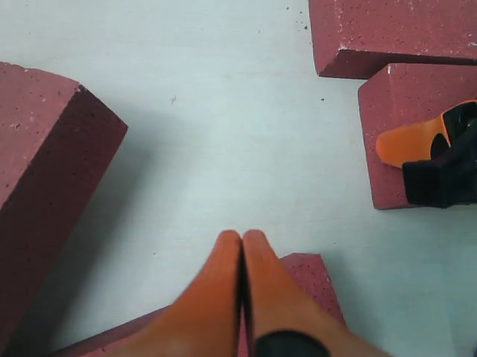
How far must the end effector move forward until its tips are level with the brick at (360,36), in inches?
approximately 9.0 in
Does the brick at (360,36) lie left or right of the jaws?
right
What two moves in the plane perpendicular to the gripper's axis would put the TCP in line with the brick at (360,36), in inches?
4.0 in to the right, 2.4 in up
